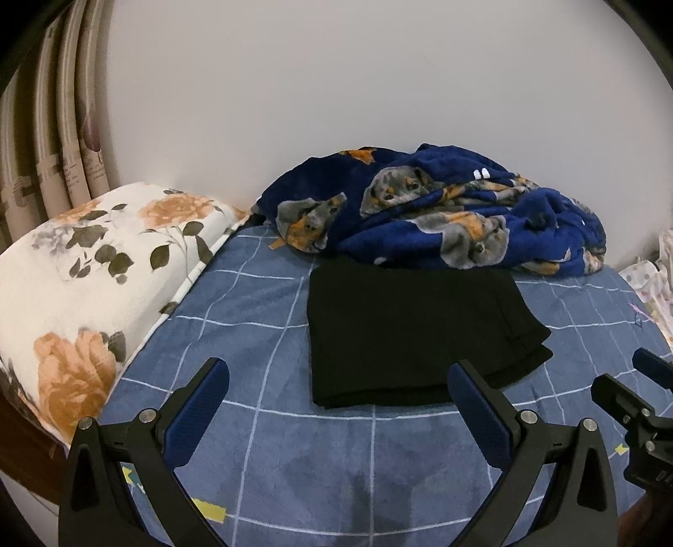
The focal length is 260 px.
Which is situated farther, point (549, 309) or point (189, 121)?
point (189, 121)

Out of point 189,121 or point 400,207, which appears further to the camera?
point 189,121

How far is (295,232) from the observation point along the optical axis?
0.443 metres

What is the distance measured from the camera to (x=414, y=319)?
322 millimetres

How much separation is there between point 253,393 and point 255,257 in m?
0.299

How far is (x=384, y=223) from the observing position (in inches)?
16.19

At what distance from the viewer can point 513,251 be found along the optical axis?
390 mm

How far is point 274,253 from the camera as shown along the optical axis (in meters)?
0.509

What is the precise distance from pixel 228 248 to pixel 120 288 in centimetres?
25.8

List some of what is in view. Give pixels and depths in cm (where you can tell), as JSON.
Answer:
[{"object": "blue checked sheet", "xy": [261, 336], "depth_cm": 33.6}, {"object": "dog-print blanket", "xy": [433, 210], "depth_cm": 42.2}, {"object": "floral pillow", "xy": [97, 269]}, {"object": "black pants", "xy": [414, 333], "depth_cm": 30.5}]

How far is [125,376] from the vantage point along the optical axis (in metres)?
0.265

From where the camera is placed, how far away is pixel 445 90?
1.361 ft

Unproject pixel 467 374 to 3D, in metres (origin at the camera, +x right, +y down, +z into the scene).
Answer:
(0.052, 0.035, 0.088)

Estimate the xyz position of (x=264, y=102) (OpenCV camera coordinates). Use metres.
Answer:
(-0.164, -0.416, 0.469)

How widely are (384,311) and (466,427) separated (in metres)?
0.181

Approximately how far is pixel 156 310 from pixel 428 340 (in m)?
0.411

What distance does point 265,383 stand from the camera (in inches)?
10.92

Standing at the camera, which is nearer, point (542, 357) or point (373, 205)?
point (542, 357)
